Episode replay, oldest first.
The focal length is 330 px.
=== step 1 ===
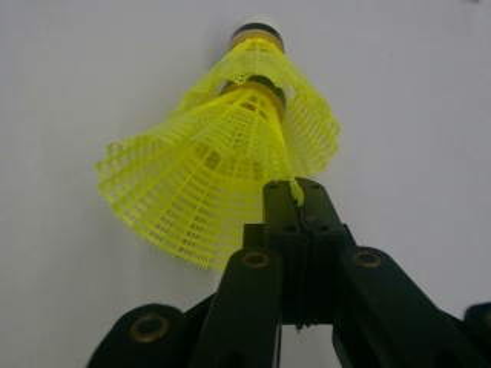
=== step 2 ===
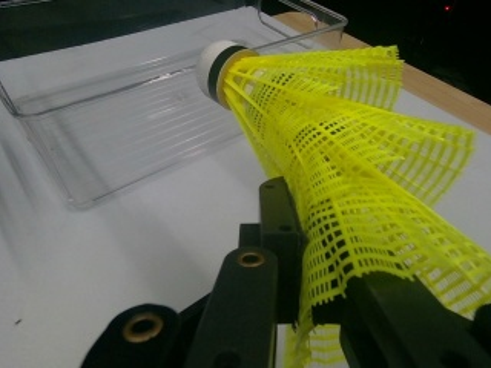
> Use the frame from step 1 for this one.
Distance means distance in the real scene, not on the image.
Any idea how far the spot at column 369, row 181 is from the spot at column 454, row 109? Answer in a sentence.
The real-world distance between the spot at column 369, row 181 and the spot at column 454, row 109 is approximately 9.8 centimeters.
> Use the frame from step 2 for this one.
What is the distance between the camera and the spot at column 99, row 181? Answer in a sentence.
The estimated depth of the spot at column 99, row 181 from the camera is 24.7 centimeters.
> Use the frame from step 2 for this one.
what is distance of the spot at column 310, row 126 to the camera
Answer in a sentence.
The distance between the camera and the spot at column 310, row 126 comes out to 9.6 centimeters.
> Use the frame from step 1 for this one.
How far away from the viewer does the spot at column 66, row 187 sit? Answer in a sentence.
From the look of it, the spot at column 66, row 187 is 13.3 centimeters from the camera.
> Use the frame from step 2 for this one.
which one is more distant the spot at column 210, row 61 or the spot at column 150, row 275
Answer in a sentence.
As for the spot at column 210, row 61 and the spot at column 150, row 275, the farther away is the spot at column 150, row 275.
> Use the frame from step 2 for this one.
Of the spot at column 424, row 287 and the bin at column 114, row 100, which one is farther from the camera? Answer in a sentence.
Of the pair the bin at column 114, row 100 and the spot at column 424, row 287, the one farther out is the bin at column 114, row 100.
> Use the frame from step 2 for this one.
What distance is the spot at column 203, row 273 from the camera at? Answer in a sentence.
Relative to the camera, the spot at column 203, row 273 sits at a depth of 20.2 centimeters.
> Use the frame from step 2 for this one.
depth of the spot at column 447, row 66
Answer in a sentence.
The depth of the spot at column 447, row 66 is 165.1 centimeters.
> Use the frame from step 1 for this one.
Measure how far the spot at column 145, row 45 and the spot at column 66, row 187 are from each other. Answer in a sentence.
The distance of the spot at column 145, row 45 from the spot at column 66, row 187 is about 7.5 centimeters.
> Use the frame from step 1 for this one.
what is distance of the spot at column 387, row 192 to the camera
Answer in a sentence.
The z-distance from the camera to the spot at column 387, row 192 is 18.2 centimeters.
